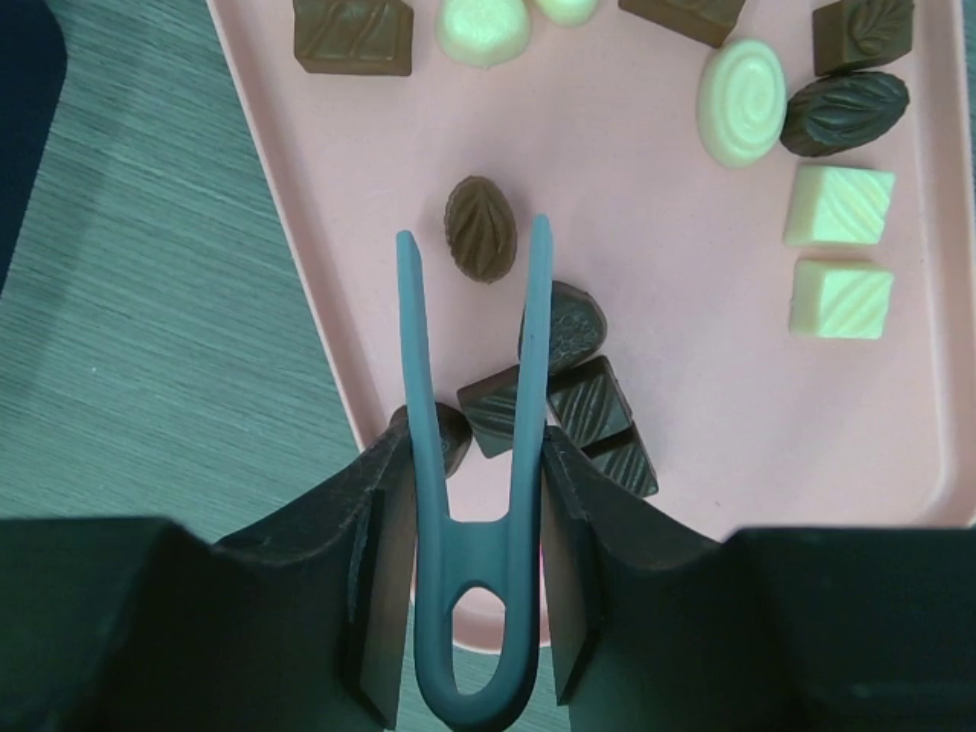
Determine whether the gripper is lined up with the brown chocolate seen at <343, 37> to a tolerance of 1.4 inches. Yes or no?
Answer:
No
Are the gripper fingertips closer than 6.8 inches to the pink tray seen at <770, 427>? Yes or no?
Answer:
Yes
Distance the end effector must still advance to come level with the brown chocolate seen at <343, 37> (inches)? Roughly is fine. Leave out the unit.
Answer:
4
